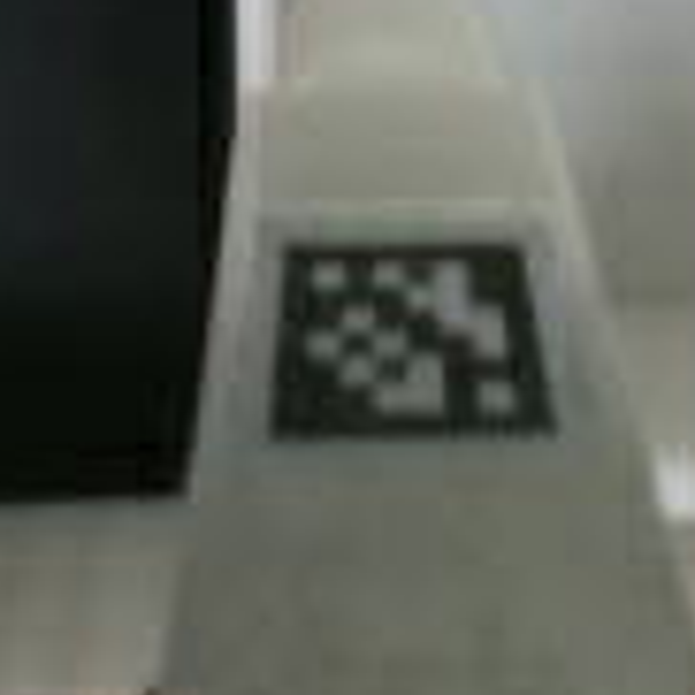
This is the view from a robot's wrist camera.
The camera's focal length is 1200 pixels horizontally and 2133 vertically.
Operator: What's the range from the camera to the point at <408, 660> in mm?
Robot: 68 millimeters.
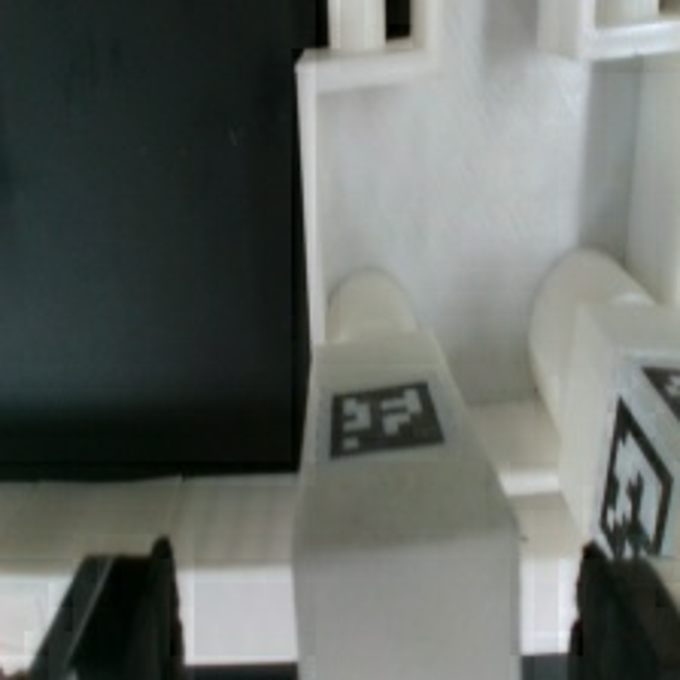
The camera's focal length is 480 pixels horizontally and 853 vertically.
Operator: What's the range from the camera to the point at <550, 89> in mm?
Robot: 143 millimeters.
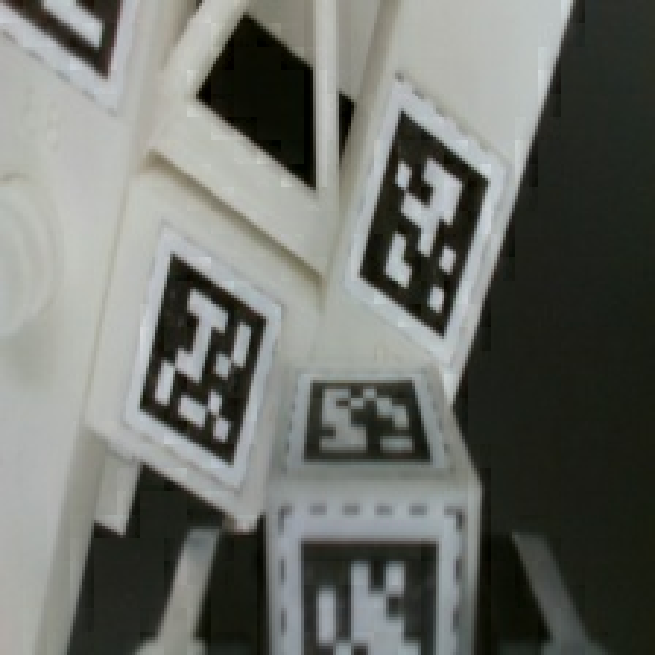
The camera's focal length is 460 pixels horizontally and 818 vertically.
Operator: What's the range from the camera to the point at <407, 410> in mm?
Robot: 78 millimeters.
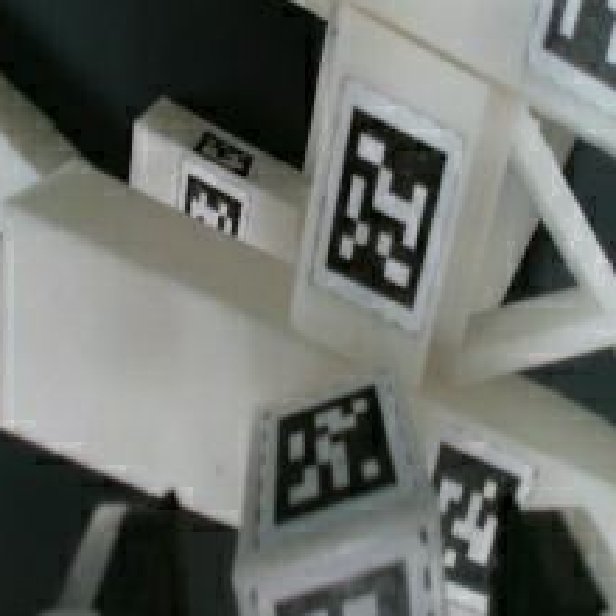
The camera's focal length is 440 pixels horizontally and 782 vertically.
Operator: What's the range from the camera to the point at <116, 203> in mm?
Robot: 108 millimeters.
